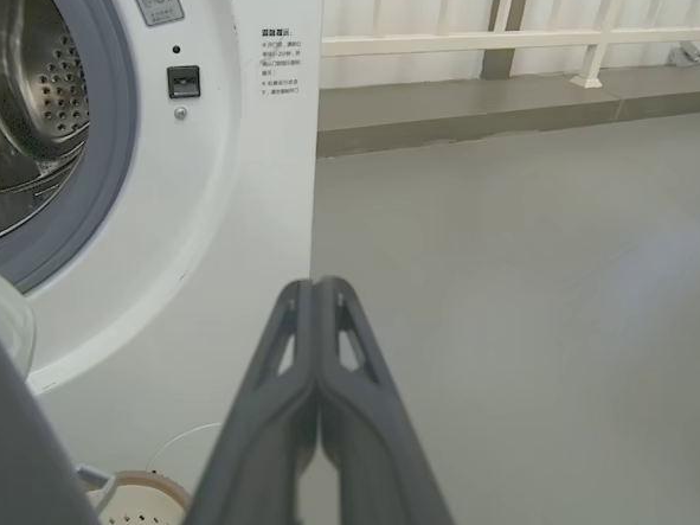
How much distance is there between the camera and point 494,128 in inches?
59.94

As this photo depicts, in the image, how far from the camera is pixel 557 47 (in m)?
1.702

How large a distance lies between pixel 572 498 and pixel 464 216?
23.77 inches

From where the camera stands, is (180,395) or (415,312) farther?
(415,312)

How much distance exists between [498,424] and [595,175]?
82.1cm

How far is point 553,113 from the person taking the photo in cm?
156.9

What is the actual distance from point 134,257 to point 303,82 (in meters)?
0.181

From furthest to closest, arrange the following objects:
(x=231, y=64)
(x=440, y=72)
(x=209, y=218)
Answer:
(x=440, y=72)
(x=209, y=218)
(x=231, y=64)

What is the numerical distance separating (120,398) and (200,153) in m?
0.219

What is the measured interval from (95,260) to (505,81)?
1527 mm

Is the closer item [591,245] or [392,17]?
[591,245]

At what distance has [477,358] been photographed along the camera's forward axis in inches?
33.57

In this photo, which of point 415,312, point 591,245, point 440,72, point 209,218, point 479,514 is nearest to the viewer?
point 209,218

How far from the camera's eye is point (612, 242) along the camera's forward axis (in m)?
1.139

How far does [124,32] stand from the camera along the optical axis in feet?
1.125

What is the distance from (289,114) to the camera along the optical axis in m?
0.405

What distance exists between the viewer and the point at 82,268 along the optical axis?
16.69 inches

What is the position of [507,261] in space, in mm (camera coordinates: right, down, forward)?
(281, -2, 1058)

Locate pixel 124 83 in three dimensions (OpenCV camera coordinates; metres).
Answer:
(-0.142, -0.112, 0.357)

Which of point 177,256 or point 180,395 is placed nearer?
point 177,256

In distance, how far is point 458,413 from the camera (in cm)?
77.0

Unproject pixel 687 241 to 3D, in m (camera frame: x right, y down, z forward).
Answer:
(0.661, -0.042, 1.159)

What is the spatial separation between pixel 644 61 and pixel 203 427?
1881 mm
